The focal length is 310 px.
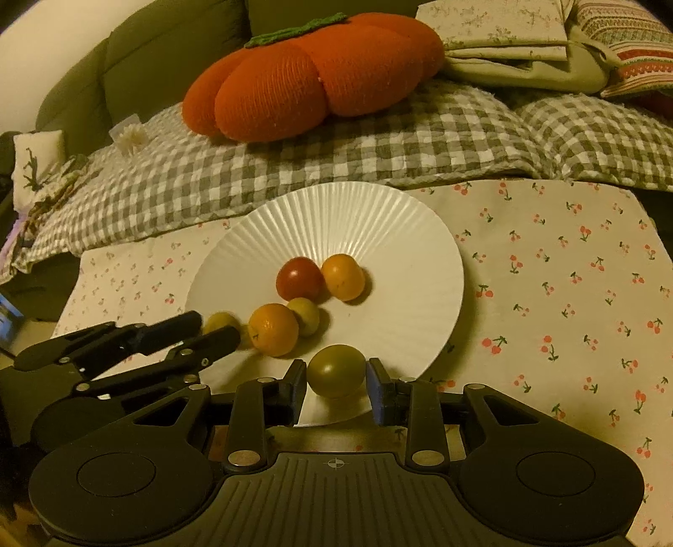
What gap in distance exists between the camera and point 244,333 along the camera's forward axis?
0.741 feet

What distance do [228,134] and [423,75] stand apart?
0.769 ft

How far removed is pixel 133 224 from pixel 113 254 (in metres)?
0.068

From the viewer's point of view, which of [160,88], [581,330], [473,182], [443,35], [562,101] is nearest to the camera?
[581,330]

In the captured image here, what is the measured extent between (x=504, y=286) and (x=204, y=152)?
37.9 cm

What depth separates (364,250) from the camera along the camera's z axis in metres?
0.255

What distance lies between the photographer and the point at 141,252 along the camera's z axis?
1.226 feet

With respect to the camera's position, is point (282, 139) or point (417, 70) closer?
point (417, 70)

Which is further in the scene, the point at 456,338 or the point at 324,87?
the point at 324,87

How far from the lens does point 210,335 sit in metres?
0.180

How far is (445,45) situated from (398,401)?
0.503 meters

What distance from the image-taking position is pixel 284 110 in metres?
0.271

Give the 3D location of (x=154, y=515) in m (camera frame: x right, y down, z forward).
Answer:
(-0.031, 0.038, 0.036)

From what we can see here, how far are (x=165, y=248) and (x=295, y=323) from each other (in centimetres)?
26.4

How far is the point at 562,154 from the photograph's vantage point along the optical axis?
10.47 inches

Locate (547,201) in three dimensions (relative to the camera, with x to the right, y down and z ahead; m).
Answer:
(0.197, -0.084, 0.239)

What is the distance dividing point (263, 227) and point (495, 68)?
0.395 metres

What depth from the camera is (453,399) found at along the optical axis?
0.088 m

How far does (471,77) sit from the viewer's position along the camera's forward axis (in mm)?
354

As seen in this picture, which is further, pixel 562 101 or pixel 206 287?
pixel 562 101

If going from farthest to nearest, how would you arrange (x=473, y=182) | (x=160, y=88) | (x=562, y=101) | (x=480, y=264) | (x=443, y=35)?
(x=160, y=88) > (x=443, y=35) > (x=562, y=101) > (x=473, y=182) > (x=480, y=264)

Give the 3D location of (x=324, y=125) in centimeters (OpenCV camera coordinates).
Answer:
(-1.6, -19.2, 32.8)

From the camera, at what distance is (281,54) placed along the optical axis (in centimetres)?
26.2
